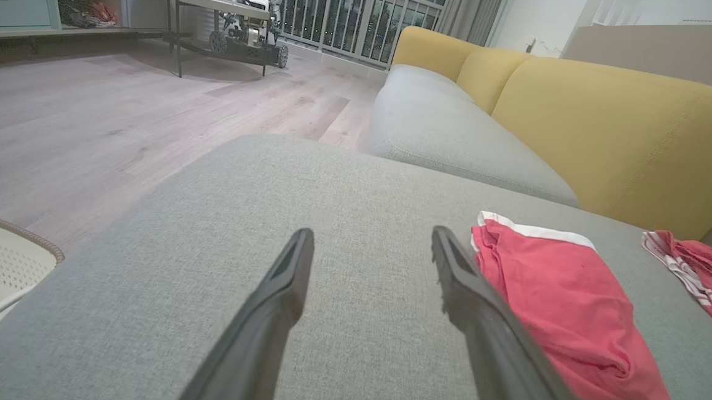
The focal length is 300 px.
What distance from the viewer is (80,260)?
238 millimetres

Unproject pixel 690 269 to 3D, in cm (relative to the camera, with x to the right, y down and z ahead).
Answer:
(46.8, 9.6, 37.2)

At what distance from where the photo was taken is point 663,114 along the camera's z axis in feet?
2.071

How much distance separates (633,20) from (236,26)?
293.5 centimetres

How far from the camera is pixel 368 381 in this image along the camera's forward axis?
195mm

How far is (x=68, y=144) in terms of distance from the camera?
0.999 meters

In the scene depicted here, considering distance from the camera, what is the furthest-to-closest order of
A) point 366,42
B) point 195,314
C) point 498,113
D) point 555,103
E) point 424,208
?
1. point 366,42
2. point 498,113
3. point 555,103
4. point 424,208
5. point 195,314

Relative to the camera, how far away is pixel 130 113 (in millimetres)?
1296

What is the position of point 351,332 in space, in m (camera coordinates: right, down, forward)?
(-0.003, 0.098, 0.219)

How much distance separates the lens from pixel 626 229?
50.0 centimetres

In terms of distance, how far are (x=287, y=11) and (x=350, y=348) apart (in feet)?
14.533

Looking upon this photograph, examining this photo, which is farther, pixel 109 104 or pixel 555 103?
pixel 109 104

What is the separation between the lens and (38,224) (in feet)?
2.275

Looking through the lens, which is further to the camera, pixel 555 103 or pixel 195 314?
pixel 555 103

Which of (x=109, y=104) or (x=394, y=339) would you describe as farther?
(x=109, y=104)

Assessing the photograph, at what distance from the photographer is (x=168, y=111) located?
55.48 inches

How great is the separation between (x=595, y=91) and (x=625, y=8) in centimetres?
122.8

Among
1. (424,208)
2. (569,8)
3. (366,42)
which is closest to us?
(424,208)

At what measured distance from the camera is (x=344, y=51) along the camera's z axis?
3.942 metres

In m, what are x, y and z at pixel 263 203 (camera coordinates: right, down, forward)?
(-0.098, 0.004, 0.326)

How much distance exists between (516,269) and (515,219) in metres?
0.185

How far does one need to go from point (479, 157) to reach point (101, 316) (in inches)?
29.54

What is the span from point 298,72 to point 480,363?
322.3 centimetres
